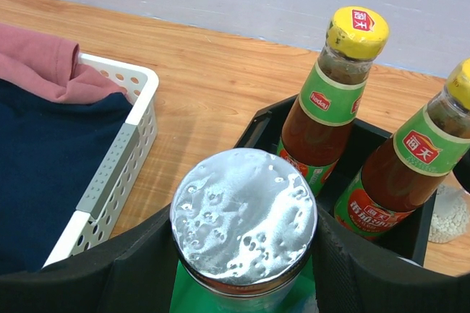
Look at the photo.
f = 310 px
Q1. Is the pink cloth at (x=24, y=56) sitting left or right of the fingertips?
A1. left

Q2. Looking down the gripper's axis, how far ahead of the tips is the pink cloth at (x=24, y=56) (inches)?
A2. 6.8 inches

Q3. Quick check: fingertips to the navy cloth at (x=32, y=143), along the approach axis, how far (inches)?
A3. 4.1 inches

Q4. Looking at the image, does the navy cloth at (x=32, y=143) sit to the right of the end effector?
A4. nope

